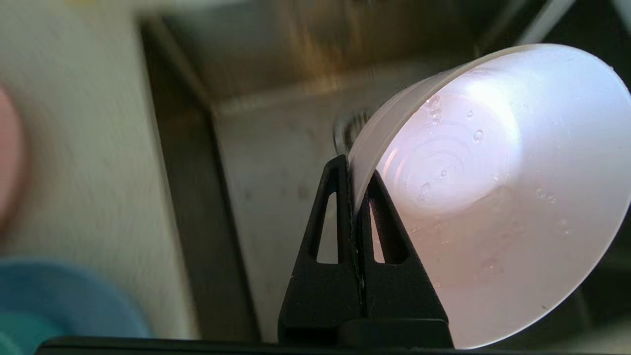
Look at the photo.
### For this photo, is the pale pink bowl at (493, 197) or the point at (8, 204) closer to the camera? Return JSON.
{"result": "pale pink bowl at (493, 197)"}

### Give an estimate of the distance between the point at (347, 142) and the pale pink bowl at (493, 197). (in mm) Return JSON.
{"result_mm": 324}

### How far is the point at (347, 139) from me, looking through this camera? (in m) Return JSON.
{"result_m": 0.499}

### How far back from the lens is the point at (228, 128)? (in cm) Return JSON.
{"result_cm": 48.4}

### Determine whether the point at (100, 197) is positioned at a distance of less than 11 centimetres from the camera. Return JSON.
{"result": false}

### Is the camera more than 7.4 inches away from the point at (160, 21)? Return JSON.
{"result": true}

